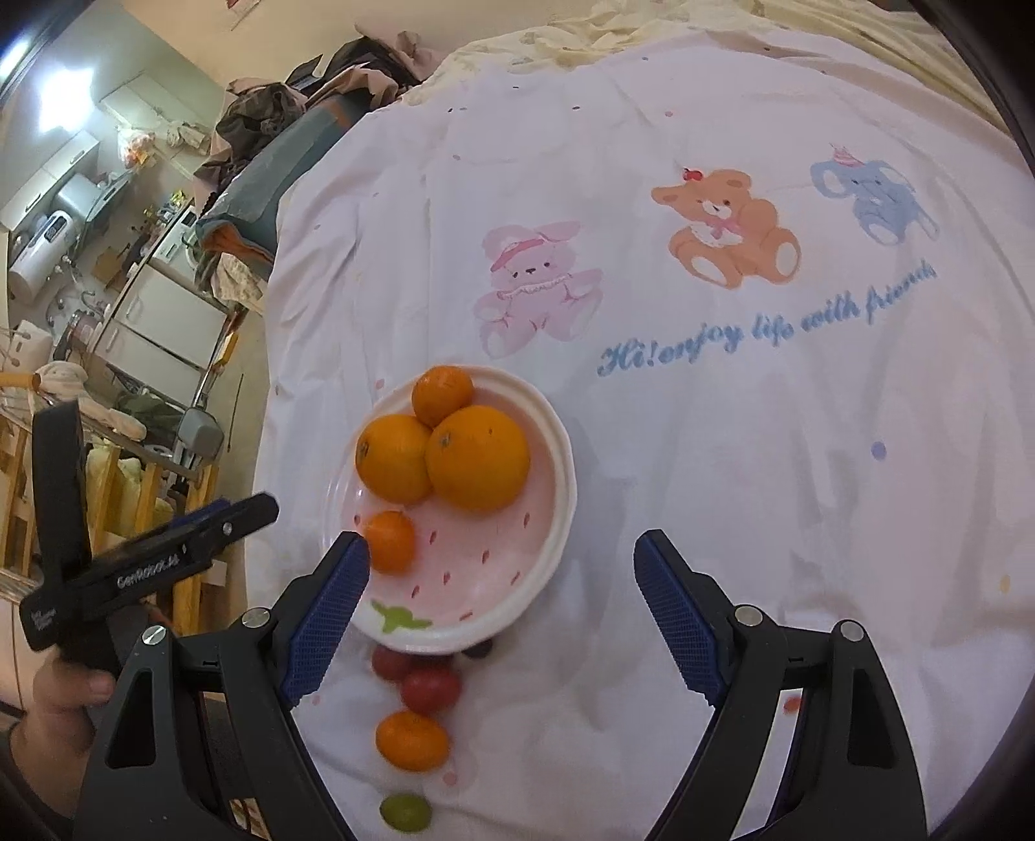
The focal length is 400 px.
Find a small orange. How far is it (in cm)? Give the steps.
Position in the image: (479, 459)
Opposite edges: (461, 507), (494, 408)
Size in pixels = √((494 − 461)² + (507 − 408)²) = 104 px
Actual size ≈ 6.2 cm
Distance from the camera = focal length × actual size ÷ size in pixels = 400 × 6.2 ÷ 104 = 23.8 cm
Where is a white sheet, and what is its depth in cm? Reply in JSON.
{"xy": [713, 451], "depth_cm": 19.5}
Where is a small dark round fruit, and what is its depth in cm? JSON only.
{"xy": [389, 664], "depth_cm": 21.8}
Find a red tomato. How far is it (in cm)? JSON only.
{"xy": [429, 690], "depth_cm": 20.0}
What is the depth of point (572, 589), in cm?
20.7
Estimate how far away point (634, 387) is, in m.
0.231
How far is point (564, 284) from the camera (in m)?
0.290
